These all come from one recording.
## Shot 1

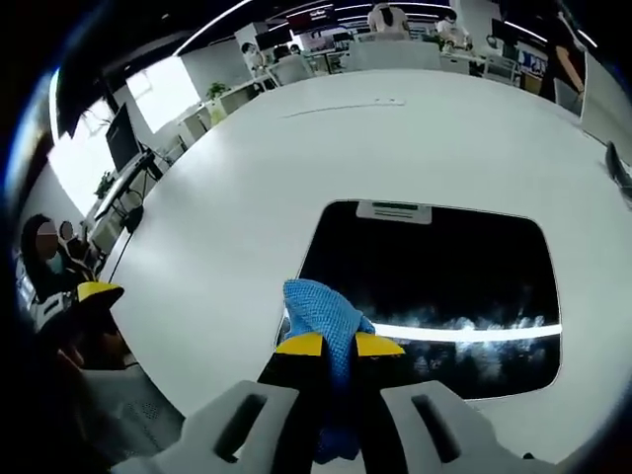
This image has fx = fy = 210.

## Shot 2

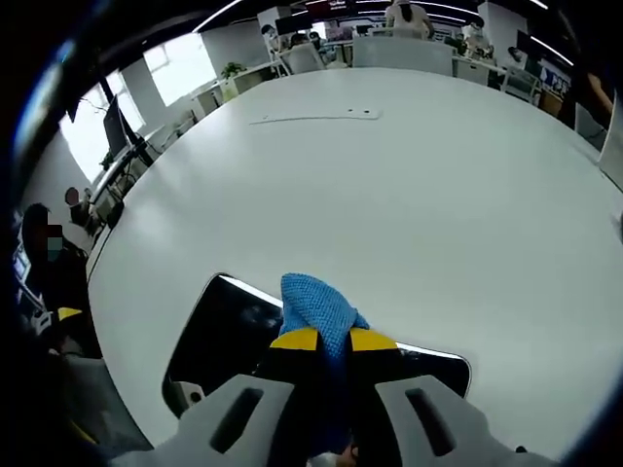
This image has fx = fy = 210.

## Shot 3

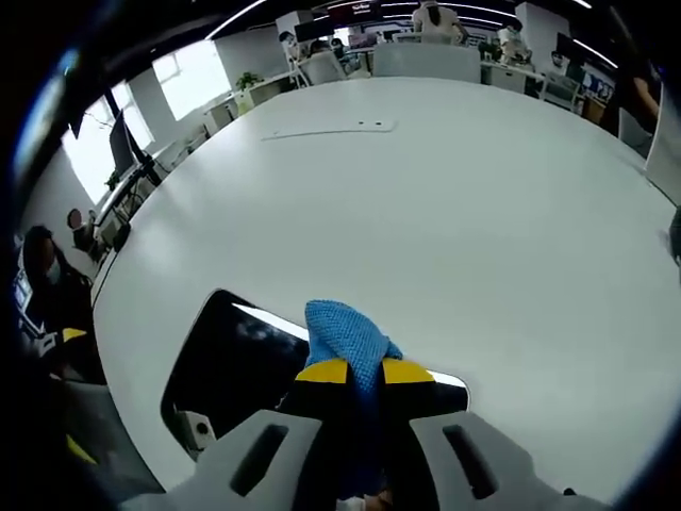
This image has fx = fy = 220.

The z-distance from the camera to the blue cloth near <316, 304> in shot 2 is 4.1 inches.
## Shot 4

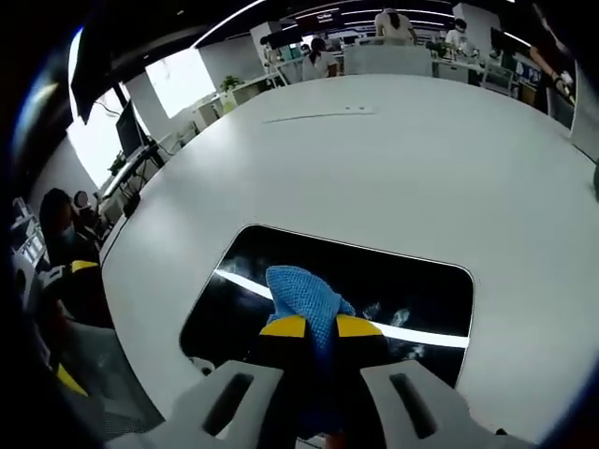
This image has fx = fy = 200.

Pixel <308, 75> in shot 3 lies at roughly 54.7 inches from the camera.
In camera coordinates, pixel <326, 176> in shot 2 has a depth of 9.2 inches.
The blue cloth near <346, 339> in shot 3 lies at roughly 4.0 inches from the camera.
